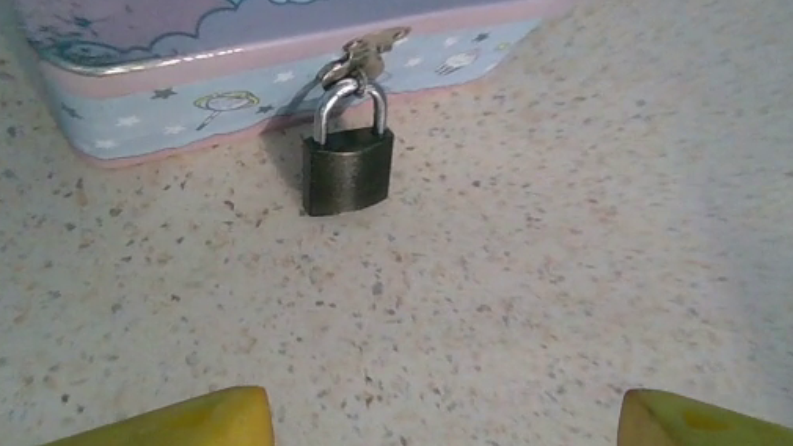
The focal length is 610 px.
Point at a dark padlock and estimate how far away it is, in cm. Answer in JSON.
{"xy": [346, 162], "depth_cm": 20.9}
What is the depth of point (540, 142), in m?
0.28
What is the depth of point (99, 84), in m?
0.14
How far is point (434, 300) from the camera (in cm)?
23.4
